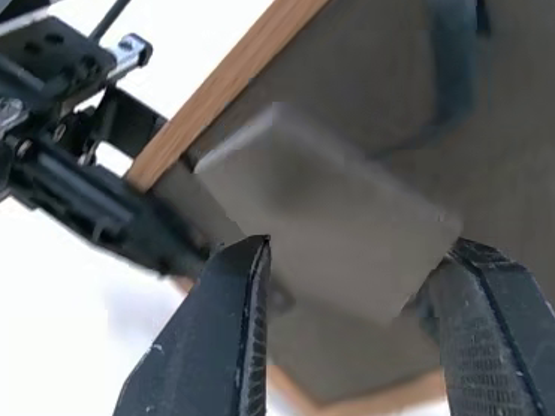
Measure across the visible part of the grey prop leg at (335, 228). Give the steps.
Real size ≈ 4.7 cm
Edges: (216, 149), (420, 285)
Size in the image = sqrt((420 - 216)^2 + (285 - 149)^2) = 245 px
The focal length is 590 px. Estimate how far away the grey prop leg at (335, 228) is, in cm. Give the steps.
Distance = focal length * real size / size in the image = 590 * 4.7 / 245 = 11.3 cm
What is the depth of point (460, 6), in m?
0.120
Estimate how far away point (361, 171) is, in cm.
9.9
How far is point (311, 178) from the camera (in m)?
0.104
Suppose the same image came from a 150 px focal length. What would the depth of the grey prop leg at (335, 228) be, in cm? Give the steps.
Distance = focal length * real size / size in the image = 150 * 4.7 / 245 = 2.9 cm
